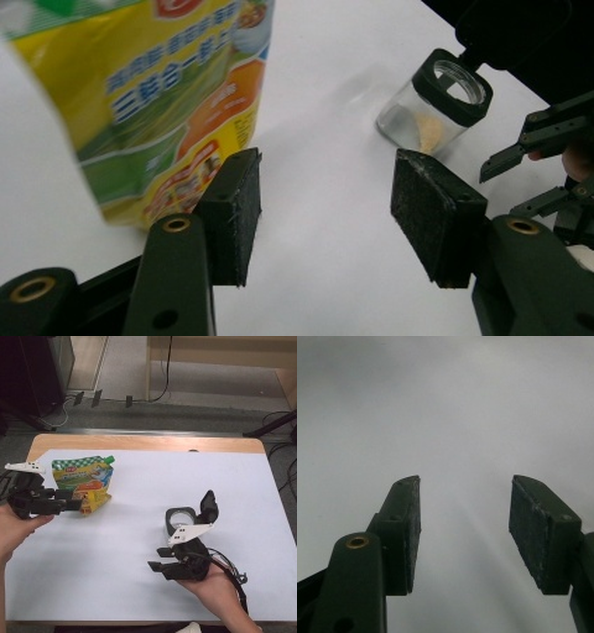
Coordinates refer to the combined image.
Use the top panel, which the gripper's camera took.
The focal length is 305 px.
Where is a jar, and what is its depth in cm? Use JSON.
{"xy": [434, 105], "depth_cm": 27.8}
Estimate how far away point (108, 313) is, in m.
0.062
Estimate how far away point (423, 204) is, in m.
0.085
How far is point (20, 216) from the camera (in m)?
0.187
